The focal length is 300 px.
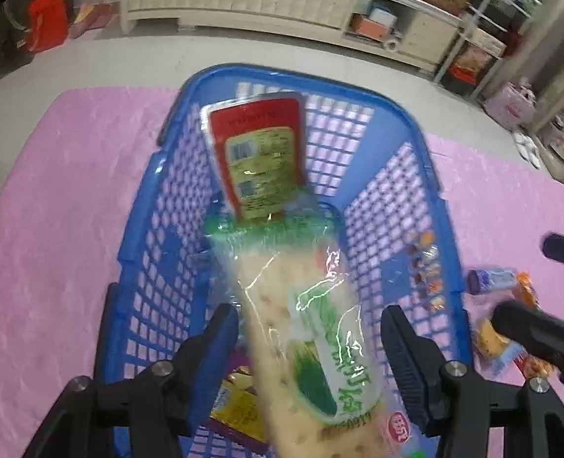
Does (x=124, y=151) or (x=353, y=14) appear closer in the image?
(x=124, y=151)

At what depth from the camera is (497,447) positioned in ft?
0.671

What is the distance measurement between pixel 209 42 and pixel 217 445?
1.464 m

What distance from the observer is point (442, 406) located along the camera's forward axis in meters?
0.058

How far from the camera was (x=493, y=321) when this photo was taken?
0.098 meters

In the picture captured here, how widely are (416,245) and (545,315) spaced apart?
0.346 ft

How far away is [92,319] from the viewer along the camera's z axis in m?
0.213

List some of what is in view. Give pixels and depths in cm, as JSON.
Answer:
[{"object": "green cracker packet", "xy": [318, 343], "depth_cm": 9.9}, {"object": "red packet", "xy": [258, 157], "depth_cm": 23.8}, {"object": "blue plastic basket", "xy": [145, 240], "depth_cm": 14.2}]

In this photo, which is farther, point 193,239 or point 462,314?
point 193,239

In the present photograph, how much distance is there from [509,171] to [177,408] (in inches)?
23.74

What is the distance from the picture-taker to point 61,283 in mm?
220

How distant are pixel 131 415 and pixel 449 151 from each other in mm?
497

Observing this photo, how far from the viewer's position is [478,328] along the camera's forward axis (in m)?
0.271

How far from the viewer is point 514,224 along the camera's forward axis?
37.2cm

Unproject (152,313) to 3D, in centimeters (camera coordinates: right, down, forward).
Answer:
(-7.5, 4.8, 15.6)

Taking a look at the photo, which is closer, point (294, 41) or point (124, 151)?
point (124, 151)

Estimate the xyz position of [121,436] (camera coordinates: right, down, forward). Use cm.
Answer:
(-6.7, 8.2, 8.7)

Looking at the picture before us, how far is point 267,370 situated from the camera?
0.096 metres
